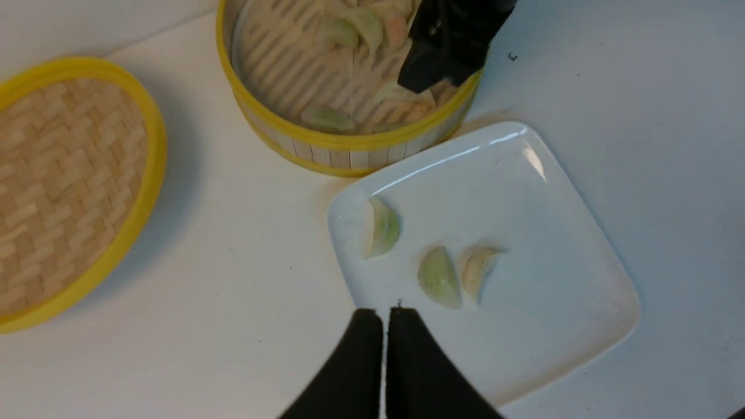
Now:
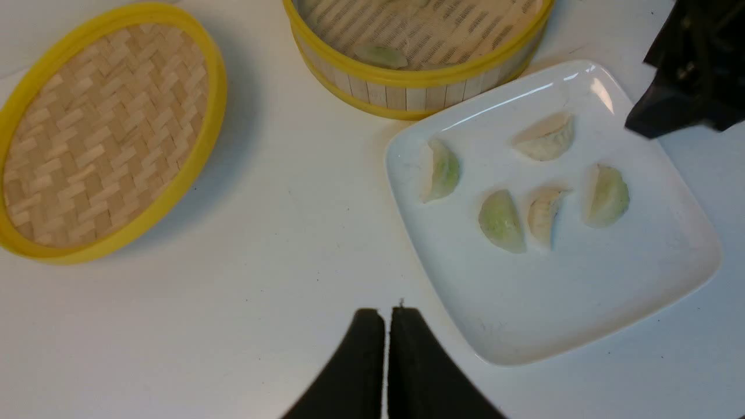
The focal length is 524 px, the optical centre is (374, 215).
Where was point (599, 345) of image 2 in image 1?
[531, 398]
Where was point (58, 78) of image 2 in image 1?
out of view
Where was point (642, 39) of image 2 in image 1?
[568, 102]
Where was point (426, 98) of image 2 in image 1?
[369, 158]
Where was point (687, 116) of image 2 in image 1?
moved
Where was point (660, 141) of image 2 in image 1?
[584, 199]
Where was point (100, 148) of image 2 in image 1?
[33, 206]
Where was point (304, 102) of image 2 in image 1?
[246, 157]
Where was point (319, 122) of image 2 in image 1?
[262, 178]
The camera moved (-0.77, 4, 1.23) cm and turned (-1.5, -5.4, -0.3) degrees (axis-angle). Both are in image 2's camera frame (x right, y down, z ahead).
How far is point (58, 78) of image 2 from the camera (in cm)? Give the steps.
Match in image 1: out of view, so can't triangulate
Estimated depth: about 53.6 cm
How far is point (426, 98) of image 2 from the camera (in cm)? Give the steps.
Match in image 1: (369, 158)
Lens distortion: small
Corrected for the turn = (369, 158) rotated by (1.5, 5.4, 0.3) degrees = (419, 144)
Parallax in y = 144 - 98 = 46 px
Pixels from centre = 144 - 215 = -71 px
Depth = (focal length * move down - pixels from centre * move ahead) / parallax = (524 * 4 - (-71) * 1.23) / 46 = (2096 - (-87.33)) / 46 = 2183.33 / 46 = 47.5 cm
